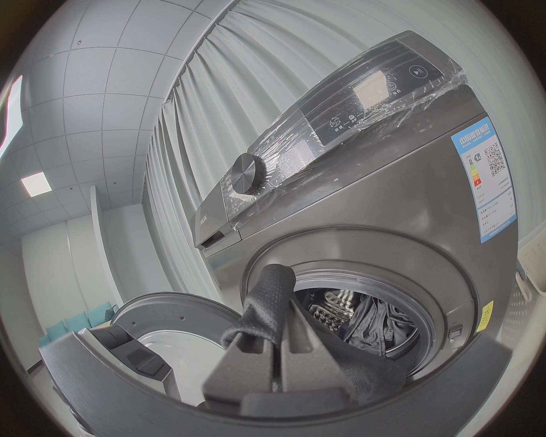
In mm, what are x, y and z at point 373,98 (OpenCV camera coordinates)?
(95, -113, 98)

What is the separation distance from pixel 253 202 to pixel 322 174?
4.05 inches

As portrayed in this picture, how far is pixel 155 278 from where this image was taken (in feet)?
8.918

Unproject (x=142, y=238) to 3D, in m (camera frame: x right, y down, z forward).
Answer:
(-3.203, 0.503, 2.871)

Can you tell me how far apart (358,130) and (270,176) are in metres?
0.114

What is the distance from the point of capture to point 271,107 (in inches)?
28.56

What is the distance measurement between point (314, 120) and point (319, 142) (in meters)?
0.028

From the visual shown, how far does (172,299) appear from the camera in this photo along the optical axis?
0.264m

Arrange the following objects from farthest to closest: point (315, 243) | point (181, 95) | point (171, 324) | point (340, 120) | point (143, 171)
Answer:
point (143, 171), point (181, 95), point (171, 324), point (315, 243), point (340, 120)

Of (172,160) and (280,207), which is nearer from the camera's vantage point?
(280,207)

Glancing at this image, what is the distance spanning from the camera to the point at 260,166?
0.625 ft

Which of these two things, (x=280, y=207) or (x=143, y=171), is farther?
(x=143, y=171)

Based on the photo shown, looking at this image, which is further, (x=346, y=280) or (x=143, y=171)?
(x=143, y=171)

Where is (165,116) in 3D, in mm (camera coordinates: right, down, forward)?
(-1309, -1237, 1312)

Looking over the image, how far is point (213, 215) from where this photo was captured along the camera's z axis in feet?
0.971

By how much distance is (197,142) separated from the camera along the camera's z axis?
1109 mm

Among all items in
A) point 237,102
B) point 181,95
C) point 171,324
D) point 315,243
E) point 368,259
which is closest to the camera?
point 368,259

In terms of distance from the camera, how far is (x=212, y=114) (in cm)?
96.6

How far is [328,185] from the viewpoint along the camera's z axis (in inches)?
5.92

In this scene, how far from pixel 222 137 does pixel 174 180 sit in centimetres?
70.3

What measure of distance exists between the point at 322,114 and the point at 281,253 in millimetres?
193

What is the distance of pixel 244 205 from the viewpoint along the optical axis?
8.82 inches

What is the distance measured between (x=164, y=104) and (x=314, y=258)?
2403 millimetres
